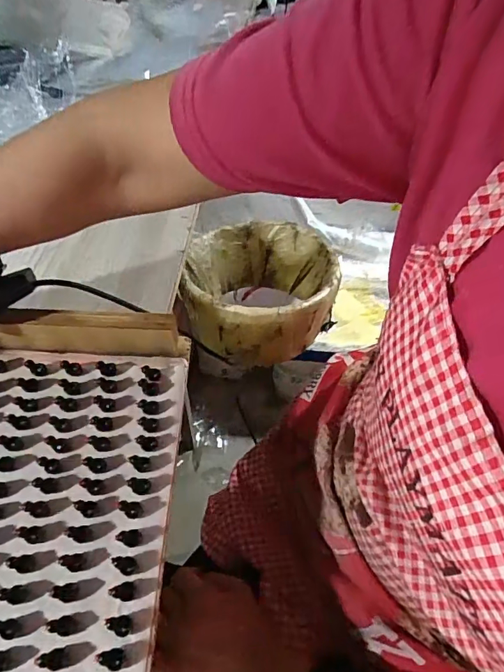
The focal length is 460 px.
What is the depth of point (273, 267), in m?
0.502
